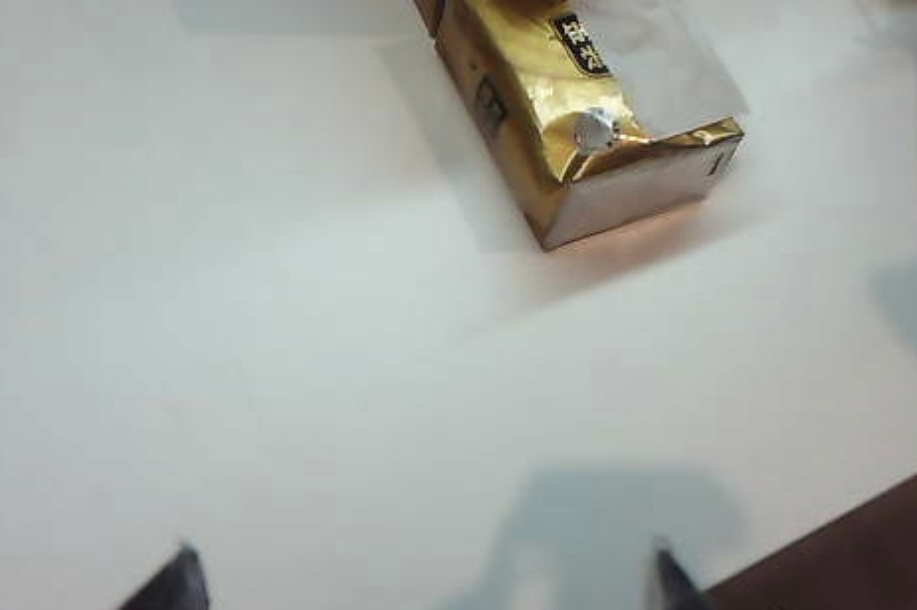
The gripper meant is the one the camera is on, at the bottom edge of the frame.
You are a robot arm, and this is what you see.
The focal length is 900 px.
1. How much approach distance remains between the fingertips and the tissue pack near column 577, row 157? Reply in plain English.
Approximately 30.0 cm.
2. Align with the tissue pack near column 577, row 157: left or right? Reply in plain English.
Right, judging by the image.
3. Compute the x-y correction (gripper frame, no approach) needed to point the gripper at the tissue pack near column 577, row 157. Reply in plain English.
It's 3.5 cm to the right and 8.8 cm down in the gripper's frame.
